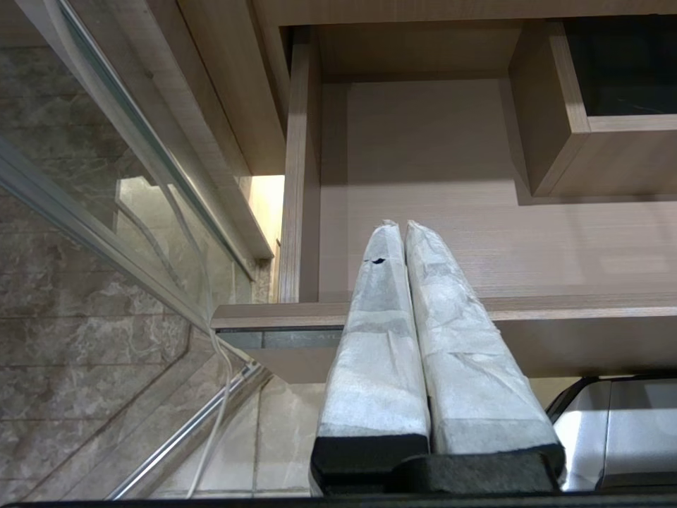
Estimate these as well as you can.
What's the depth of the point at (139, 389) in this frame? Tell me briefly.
24.9 inches from the camera.
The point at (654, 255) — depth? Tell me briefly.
17.9 inches.
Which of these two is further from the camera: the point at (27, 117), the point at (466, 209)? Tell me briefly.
the point at (466, 209)
